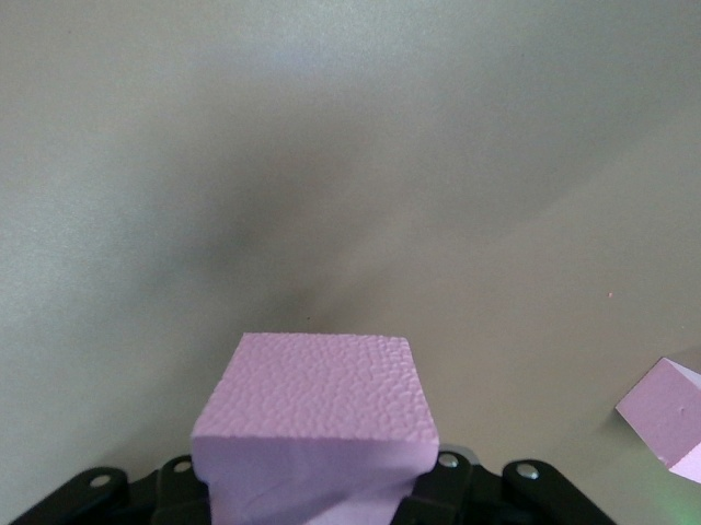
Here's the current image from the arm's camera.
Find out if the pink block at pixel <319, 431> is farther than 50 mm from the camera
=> yes
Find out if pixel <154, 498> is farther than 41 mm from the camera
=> yes
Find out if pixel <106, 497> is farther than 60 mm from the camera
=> yes
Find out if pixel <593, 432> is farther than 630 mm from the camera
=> no
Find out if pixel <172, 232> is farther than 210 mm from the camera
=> yes
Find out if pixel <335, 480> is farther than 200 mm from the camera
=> no
